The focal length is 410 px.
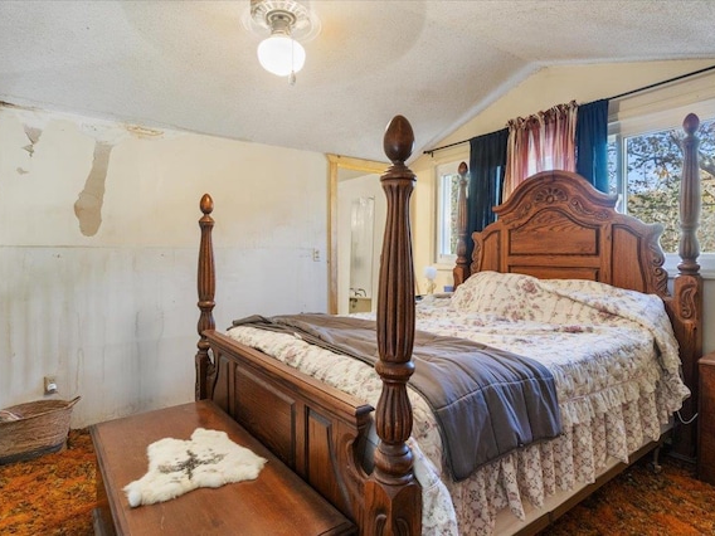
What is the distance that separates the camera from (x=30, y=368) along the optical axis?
2.73 metres

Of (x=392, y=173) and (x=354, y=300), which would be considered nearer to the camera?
(x=392, y=173)

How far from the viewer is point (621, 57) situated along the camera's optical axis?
2.86 metres

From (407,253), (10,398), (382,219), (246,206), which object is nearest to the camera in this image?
(407,253)

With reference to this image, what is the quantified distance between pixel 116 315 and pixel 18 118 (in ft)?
4.81

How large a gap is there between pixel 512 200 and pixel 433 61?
128 cm

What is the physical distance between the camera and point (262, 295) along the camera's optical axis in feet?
12.3

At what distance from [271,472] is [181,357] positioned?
2.21 m

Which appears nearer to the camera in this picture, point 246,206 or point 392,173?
point 392,173

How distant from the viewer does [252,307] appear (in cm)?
370

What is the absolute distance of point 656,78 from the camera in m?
2.82

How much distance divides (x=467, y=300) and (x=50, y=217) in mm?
3050

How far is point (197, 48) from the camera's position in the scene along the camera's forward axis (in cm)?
252

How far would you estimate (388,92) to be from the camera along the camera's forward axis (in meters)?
3.25

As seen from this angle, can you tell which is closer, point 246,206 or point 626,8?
point 626,8

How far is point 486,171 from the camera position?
377 centimetres

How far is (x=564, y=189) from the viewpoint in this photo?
3127 millimetres

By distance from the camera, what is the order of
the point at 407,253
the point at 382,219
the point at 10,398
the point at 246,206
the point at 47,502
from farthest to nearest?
the point at 382,219 → the point at 246,206 → the point at 10,398 → the point at 47,502 → the point at 407,253

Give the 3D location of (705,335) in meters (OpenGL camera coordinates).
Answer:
(2.14, -0.42, -2.61)

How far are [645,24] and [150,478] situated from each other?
318cm

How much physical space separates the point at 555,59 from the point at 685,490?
9.54 feet

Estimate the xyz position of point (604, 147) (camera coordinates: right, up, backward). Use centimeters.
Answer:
(176, 86, -299)

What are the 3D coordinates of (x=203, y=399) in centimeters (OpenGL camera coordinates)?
(-89, -76, -235)
